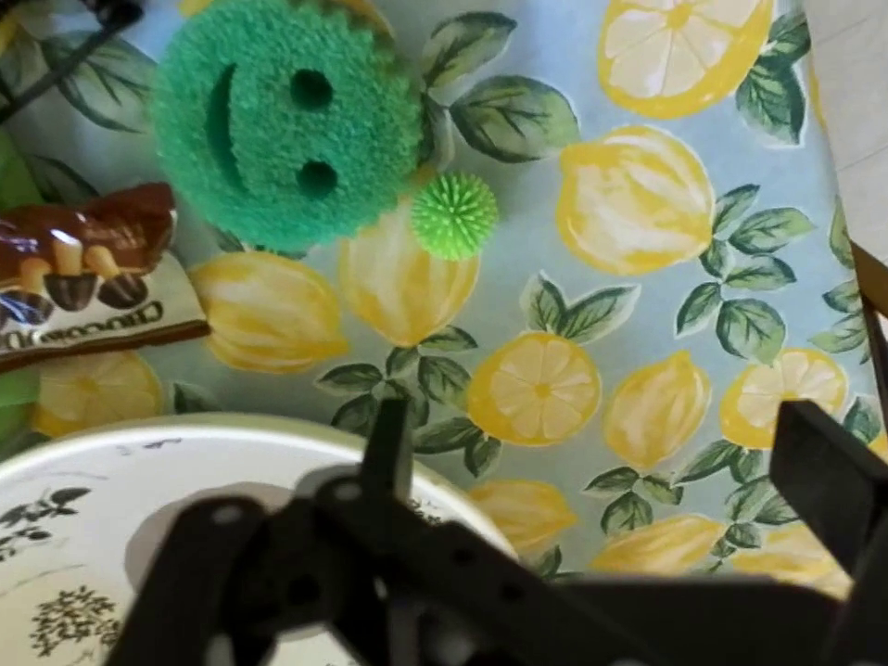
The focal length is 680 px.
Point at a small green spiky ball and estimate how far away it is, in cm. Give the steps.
Pixel: (455, 216)
Edge pixels: (423, 247), (486, 184)
Apparent span = sqrt((486 - 423)^2 + (247 - 184)^2) = 89 px
Physical span ≈ 3.8 cm
Depth = focal length * physical span / apparent span = 680 * 3.8 / 89 = 29.0 cm
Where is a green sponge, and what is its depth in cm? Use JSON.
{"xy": [281, 130], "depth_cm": 25.1}
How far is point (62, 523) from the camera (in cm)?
37.7
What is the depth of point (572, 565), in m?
0.478
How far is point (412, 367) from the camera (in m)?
0.365
